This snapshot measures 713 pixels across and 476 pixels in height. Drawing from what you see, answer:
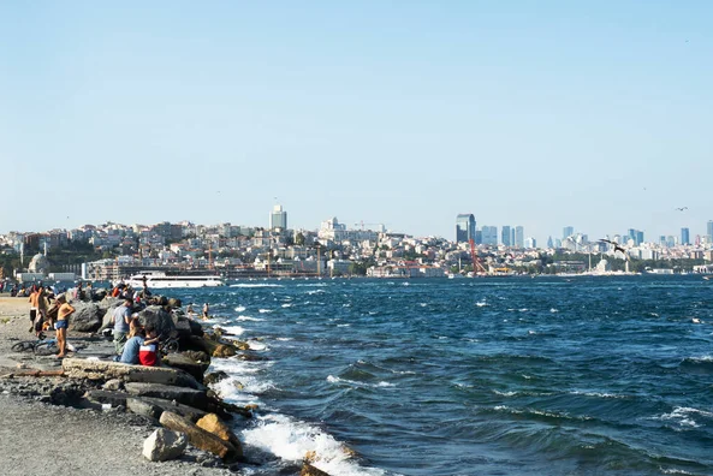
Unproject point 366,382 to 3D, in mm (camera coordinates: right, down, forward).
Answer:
(248, 3732, 20791)

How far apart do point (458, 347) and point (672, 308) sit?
33588 millimetres

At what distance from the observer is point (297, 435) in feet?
44.8

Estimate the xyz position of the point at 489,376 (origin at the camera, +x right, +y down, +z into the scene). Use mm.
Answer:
(3596, 3744, 21752)

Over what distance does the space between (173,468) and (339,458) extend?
3.31 meters

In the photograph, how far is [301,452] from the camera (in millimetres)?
12520

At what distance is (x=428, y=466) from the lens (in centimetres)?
1220

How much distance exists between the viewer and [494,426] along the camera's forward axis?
15.4 m

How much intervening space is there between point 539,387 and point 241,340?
14996 millimetres

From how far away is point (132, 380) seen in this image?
1354 centimetres

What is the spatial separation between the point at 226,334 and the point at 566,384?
18.1m

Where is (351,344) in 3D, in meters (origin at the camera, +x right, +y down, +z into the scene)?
(-0.19, 4.15, 31.49)

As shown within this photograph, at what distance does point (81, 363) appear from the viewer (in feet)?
45.3

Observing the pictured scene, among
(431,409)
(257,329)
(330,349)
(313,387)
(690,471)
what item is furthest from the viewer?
(257,329)

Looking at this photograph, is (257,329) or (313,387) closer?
(313,387)

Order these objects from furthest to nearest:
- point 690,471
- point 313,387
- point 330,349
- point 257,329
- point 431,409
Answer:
point 257,329, point 330,349, point 313,387, point 431,409, point 690,471

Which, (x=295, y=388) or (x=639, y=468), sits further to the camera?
(x=295, y=388)

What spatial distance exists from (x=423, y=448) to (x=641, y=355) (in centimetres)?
1617

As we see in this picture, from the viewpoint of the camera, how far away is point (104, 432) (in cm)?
1072

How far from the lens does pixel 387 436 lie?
14384 millimetres

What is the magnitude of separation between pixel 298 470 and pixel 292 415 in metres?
4.91

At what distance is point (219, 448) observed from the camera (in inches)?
435

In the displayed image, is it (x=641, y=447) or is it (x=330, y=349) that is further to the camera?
(x=330, y=349)
